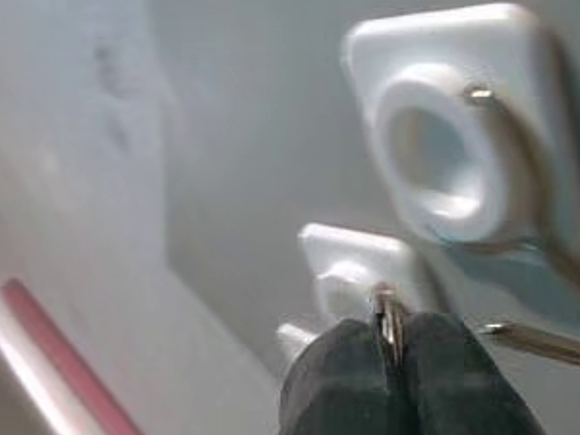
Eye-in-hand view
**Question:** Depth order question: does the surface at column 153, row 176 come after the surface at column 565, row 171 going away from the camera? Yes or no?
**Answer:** yes

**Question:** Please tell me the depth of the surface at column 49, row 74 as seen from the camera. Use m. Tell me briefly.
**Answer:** Approximately 0.317 metres.

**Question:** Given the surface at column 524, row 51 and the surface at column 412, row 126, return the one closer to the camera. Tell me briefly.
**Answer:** The surface at column 524, row 51 is nearer the lens.

